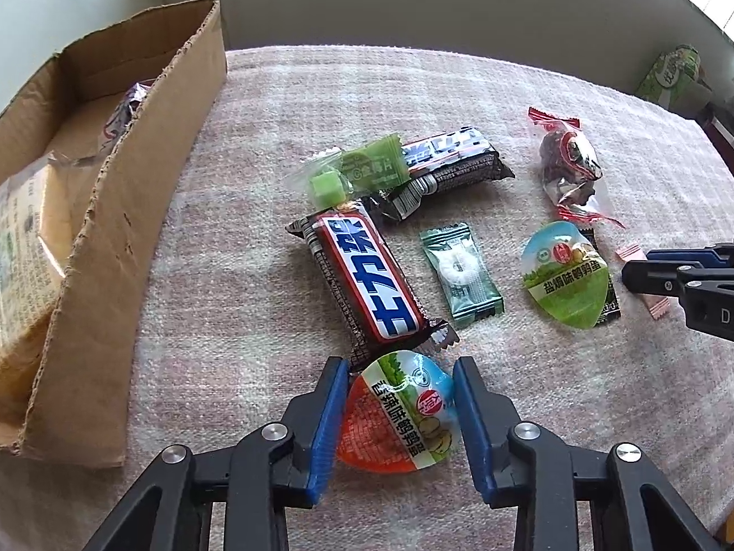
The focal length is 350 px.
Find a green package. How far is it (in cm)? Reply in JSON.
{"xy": [471, 293], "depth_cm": 14.7}
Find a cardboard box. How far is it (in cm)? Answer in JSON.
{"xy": [193, 63], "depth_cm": 12.8}
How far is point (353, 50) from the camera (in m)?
0.229
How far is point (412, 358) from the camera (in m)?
0.112
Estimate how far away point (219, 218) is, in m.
0.149
